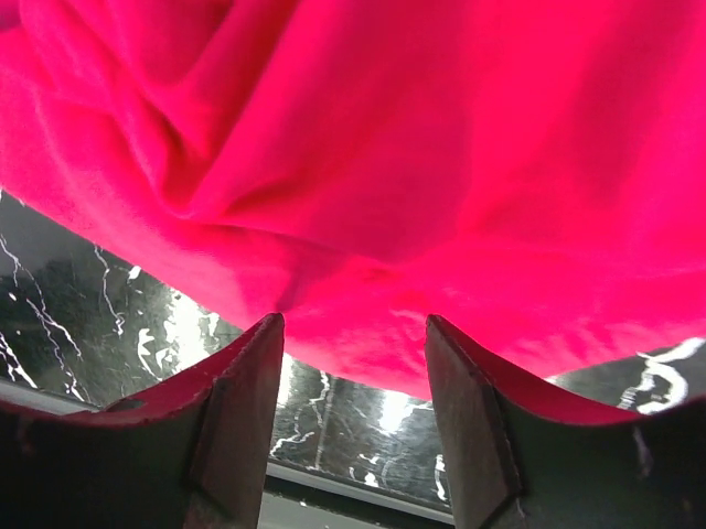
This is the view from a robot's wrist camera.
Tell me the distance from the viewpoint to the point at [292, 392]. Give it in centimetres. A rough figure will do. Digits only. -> 22
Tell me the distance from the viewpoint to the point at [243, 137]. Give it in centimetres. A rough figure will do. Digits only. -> 11
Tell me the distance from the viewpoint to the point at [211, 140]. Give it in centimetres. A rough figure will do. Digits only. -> 12
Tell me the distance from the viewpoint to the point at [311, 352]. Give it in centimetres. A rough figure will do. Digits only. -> 18
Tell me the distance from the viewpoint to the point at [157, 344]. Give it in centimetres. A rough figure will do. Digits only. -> 23
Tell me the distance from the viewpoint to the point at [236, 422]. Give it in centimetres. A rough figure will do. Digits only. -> 9
